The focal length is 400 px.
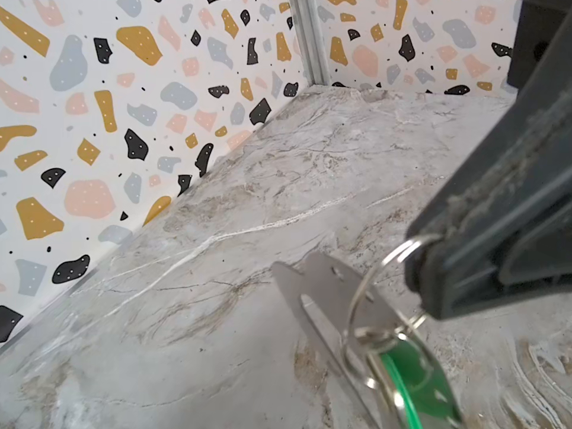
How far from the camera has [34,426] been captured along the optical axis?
15.37 inches

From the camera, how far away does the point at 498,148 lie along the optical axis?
2.48 inches

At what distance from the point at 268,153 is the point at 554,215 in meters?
0.607

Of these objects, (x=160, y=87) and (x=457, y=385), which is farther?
(x=160, y=87)

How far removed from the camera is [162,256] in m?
0.528

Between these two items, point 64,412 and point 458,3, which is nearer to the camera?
point 64,412

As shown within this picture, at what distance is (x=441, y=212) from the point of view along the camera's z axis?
62 mm

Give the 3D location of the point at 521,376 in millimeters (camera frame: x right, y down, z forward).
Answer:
(187, 120, 286)

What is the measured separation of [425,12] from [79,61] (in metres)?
0.523

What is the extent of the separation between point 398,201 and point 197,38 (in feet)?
1.302

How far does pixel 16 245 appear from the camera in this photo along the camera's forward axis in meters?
0.514

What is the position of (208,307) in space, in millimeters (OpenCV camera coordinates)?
(-79, 95, 439)

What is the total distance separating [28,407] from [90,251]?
212 millimetres

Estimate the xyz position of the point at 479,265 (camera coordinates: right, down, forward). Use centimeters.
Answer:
(3.3, 0.8, 6.3)

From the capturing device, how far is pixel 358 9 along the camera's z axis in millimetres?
739

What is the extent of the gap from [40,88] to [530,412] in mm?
583

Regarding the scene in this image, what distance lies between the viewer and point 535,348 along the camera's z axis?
0.299 meters

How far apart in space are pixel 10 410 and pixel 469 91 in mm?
758

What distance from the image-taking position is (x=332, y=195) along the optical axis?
0.529 m

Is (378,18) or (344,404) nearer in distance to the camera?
(344,404)

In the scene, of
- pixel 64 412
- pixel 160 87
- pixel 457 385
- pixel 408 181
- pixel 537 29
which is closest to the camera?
pixel 537 29

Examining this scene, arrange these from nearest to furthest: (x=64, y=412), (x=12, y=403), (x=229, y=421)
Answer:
(x=229, y=421), (x=64, y=412), (x=12, y=403)

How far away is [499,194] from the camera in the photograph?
59mm
